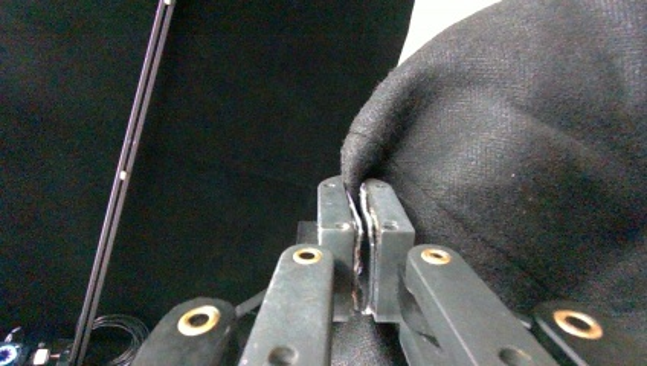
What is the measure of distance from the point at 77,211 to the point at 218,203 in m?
0.431

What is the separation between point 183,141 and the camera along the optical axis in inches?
43.84

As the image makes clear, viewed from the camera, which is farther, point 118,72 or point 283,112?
point 283,112

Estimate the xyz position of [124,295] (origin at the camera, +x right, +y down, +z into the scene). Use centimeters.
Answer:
(-71.4, 40.5, 118.5)

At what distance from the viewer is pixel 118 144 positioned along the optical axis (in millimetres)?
1015

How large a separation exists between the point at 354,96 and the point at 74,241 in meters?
1.090

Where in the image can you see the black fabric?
(489, 153)

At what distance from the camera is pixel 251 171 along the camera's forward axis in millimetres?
1237

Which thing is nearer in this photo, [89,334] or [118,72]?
[118,72]

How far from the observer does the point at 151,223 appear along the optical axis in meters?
1.150

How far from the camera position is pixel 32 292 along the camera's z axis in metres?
1.045

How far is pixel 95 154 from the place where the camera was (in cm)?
99.9

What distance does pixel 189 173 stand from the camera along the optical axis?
1.151 meters

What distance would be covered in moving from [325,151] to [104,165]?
2.486 feet

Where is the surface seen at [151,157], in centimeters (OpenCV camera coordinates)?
(-56.3, -8.2, 108.7)

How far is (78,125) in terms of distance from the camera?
962 millimetres

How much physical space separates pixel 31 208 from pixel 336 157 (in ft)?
3.322

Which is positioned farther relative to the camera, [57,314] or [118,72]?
[57,314]
